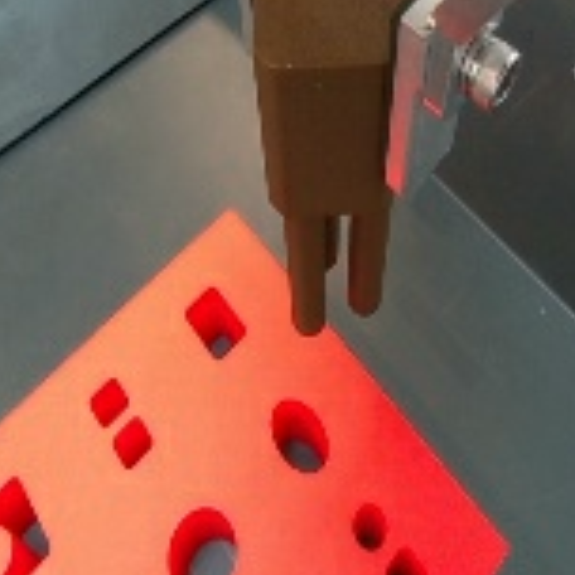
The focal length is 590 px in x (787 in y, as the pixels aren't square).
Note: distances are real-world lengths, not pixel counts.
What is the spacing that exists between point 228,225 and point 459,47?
0.969ft

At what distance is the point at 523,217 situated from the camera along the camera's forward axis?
0.414m

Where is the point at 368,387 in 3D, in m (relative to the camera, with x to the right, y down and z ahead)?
(0.047, 0.043, 0.346)

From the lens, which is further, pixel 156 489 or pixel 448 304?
pixel 448 304

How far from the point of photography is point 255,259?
0.383 metres

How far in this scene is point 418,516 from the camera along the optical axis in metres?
0.316

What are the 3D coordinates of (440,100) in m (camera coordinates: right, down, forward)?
(0.032, -0.029, 0.119)

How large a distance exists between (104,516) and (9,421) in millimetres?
73

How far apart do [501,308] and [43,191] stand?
358 mm

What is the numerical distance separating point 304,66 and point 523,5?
285mm

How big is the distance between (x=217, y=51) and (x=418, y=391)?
294 mm

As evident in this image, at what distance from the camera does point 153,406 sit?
0.347m

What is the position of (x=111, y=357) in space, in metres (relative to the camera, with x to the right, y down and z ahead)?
(-0.105, 0.031, 0.361)

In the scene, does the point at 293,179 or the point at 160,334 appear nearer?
the point at 293,179

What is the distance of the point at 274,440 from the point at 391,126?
0.243 m

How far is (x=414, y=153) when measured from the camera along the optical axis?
135 mm

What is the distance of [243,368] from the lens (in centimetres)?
35.4

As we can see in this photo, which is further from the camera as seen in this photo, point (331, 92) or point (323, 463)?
point (323, 463)

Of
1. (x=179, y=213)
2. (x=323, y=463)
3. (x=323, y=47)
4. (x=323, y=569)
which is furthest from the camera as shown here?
(x=179, y=213)

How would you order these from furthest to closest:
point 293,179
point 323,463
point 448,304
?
point 448,304 → point 323,463 → point 293,179

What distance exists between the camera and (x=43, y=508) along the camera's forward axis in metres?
0.328

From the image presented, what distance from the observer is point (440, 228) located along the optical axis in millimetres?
445

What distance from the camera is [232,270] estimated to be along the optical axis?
15.01 inches
